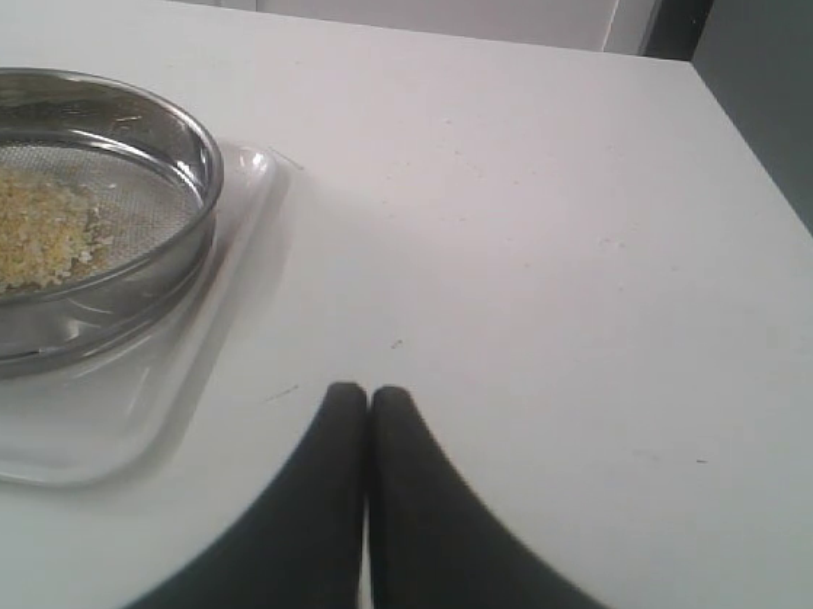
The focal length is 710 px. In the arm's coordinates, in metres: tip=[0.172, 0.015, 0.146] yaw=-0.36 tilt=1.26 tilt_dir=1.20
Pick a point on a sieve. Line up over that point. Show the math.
Sieve: pixel (111, 141)
Spot straight below the gripper: below the image
Offset right in the image ~ -0.146 m
Offset up in the image ~ 0.304 m
Image right, in the arm's axes = (cos(yaw), sin(yaw)) = (cos(-0.36), sin(-0.36)) = (0.936, -0.352)
Image up, in the arm's axes = (-sin(yaw), cos(yaw)) = (0.352, 0.936)
Move = offset right * image right + offset up * image up = -0.146 * (0.936, -0.352) + 0.304 * (0.352, 0.936) = (-0.030, 0.336) m
New position = tip + move = (0.172, 0.015) + (-0.030, 0.336) = (0.142, 0.351) m
Length of the move = sqrt((-0.030)**2 + 0.336**2) = 0.337 m
Already lined up (within 0.02 m)? 0.337 >= 0.02, so no
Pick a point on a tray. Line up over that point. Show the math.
Tray: pixel (69, 425)
Spot straight below the gripper: below the image
Offset right in the image ~ -0.115 m
Offset up in the image ~ 0.114 m
Image right, in the arm's axes = (cos(yaw), sin(yaw)) = (cos(-0.36), sin(-0.36)) = (0.936, -0.352)
Image up, in the arm's axes = (-sin(yaw), cos(yaw)) = (0.352, 0.936)
Move = offset right * image right + offset up * image up = -0.115 * (0.936, -0.352) + 0.114 * (0.352, 0.936) = (-0.068, 0.147) m
New position = tip + move = (0.172, 0.015) + (-0.068, 0.147) = (0.104, 0.162) m
Length of the move = sqrt((-0.068)**2 + 0.147**2) = 0.162 m
Already lined up (within 0.02 m)? 0.162 >= 0.02, so no
